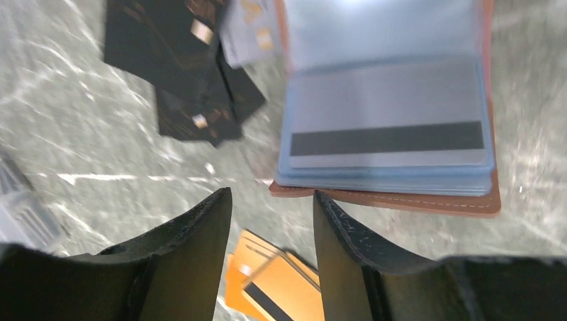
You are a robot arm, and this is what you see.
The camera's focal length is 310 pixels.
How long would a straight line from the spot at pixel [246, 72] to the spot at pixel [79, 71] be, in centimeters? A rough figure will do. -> 15
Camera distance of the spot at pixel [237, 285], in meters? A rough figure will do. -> 0.24
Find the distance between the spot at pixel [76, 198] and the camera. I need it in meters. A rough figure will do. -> 0.29
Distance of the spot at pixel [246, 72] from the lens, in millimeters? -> 195
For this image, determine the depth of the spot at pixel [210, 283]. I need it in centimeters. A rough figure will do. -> 11
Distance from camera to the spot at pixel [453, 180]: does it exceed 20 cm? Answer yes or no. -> No
